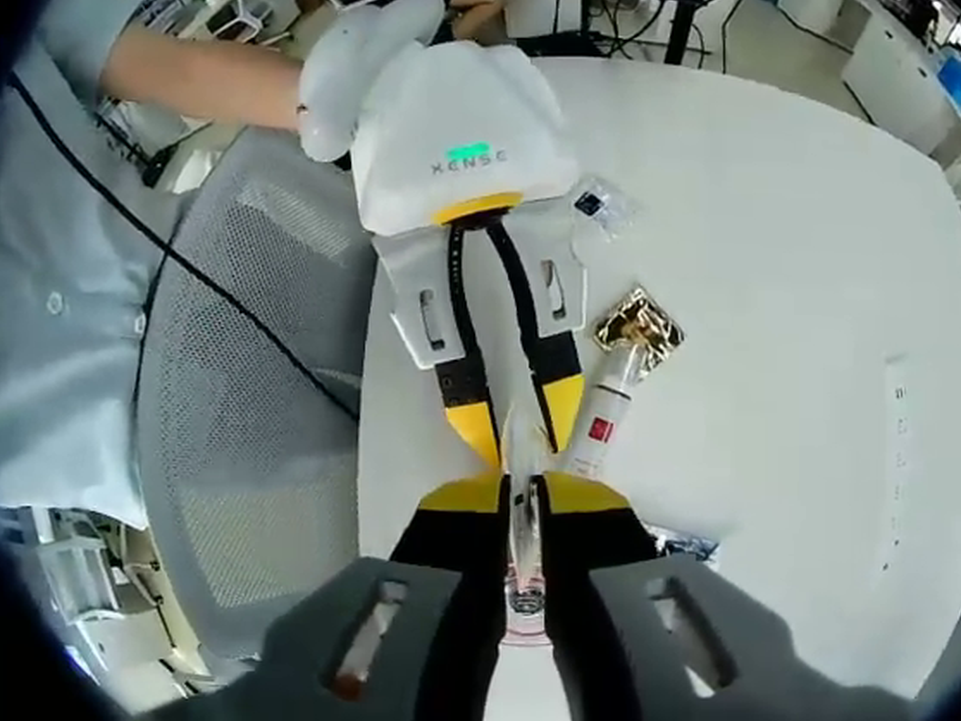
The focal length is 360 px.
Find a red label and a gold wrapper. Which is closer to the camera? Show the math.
Red label: at (601, 432), depth ≈ 24.3 cm
Gold wrapper: at (636, 320), depth ≈ 29.6 cm
Comparison: 24.3 < 29.6
Closer to the camera: red label
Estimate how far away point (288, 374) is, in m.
0.26
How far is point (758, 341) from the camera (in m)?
0.28
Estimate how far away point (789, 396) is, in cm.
26.6
